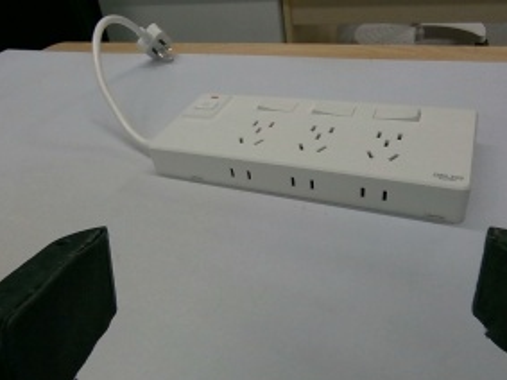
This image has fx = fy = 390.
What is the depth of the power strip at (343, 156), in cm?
25.5
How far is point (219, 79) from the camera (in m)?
0.418
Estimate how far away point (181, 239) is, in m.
0.239
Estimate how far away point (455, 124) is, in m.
0.244
